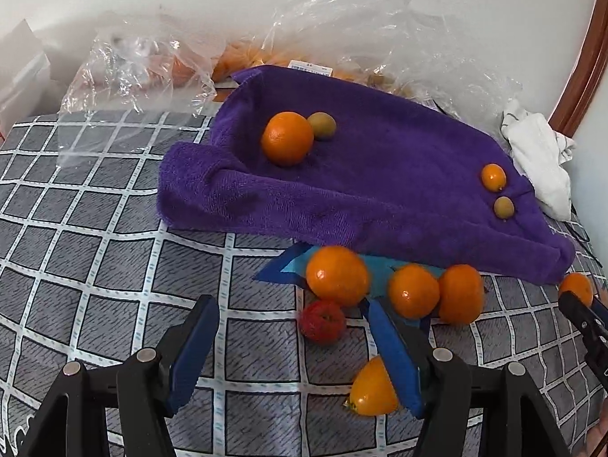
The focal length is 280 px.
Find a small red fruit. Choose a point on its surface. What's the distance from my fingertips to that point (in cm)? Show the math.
Where the fingertips would meet: pixel (293, 300), depth ≈ 13.1 cm
Small red fruit: pixel (322, 321), depth ≈ 12.7 cm
Ahead = object depth − fingertip depth = 12.7 − 13.1 = -0.4 cm
Right of the fingertips ≈ 1.4 cm
Down from the fingertips ≈ 1.0 cm
Total distance = √(ahead² + right² + down²) = √((-0.4)² + 1.4² + 1.0²) = 1.8 cm
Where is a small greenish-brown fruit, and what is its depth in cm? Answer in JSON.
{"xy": [322, 125], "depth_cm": 23.3}
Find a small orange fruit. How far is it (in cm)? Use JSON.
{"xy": [373, 389], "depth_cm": 10.6}
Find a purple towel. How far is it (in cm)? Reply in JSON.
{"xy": [388, 187], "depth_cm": 22.2}
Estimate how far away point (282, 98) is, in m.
0.271
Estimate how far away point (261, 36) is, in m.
0.304
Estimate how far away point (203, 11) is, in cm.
30.8
